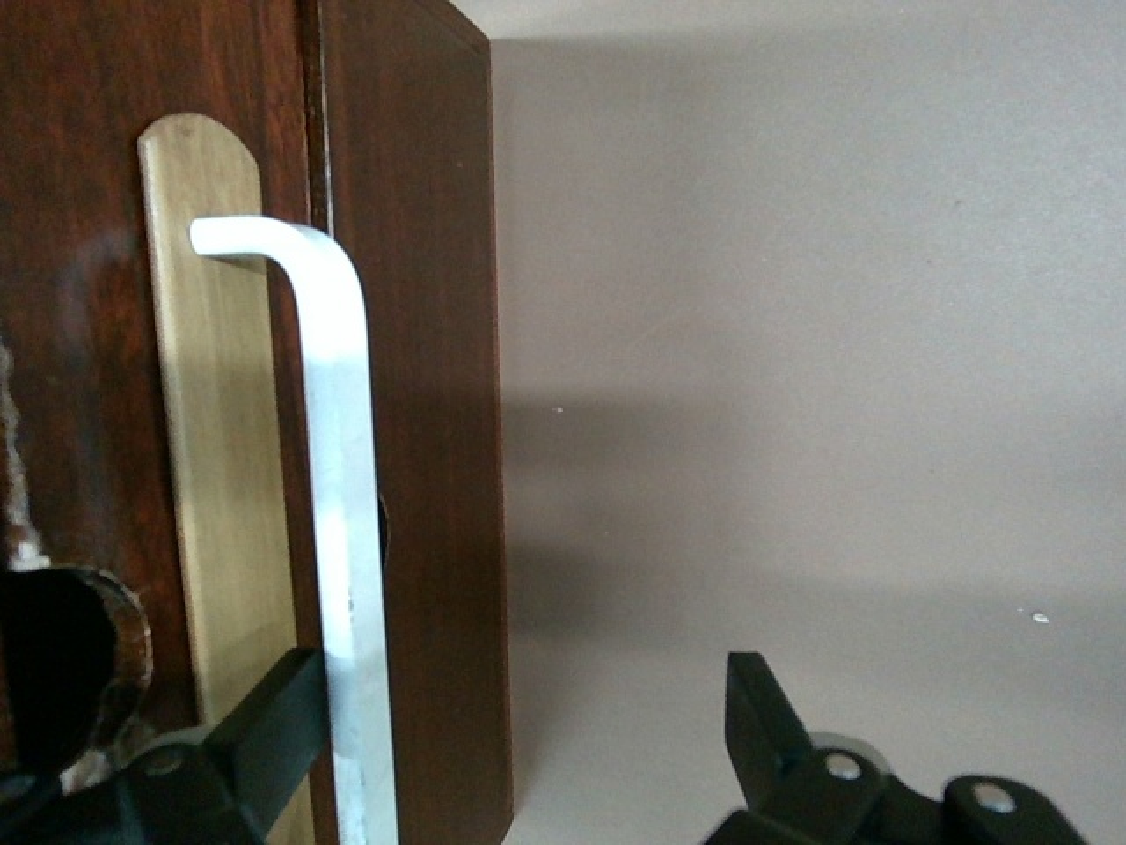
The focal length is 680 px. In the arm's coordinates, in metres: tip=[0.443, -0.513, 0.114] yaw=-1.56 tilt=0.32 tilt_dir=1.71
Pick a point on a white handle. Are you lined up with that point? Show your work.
White handle: pixel (322, 273)
Where the gripper would land: (639, 543)
Offset right in the image ≈ -0.026 m
Offset up in the image ≈ 0.097 m
Image right, in the arm's axes = (cos(yaw), sin(yaw)) = (cos(-1.56), sin(-1.56)) = (0.011, -1.000)
Image up, in the arm's axes = (-sin(yaw), cos(yaw)) = (1.000, 0.011)
Move = offset right × image right + offset up × image up = -0.026 × (0.011, -1.000) + 0.097 × (1.000, 0.011) = (0.097, 0.027) m
Target = tip + move = (0.443, -0.513) + (0.097, 0.027) = (0.540, -0.486) m
Length of the move = √(0.097² + 0.027²) = 0.101 m
Lined up (within 0.02 m)? 0.101 ≥ 0.02, so no
